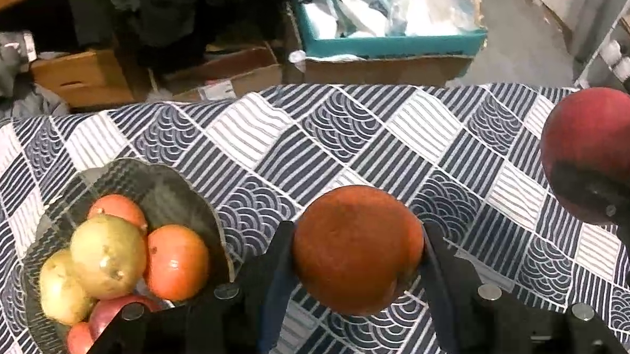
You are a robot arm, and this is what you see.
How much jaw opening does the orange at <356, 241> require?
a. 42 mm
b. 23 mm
a.
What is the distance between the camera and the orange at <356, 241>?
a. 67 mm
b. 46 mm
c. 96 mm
c.
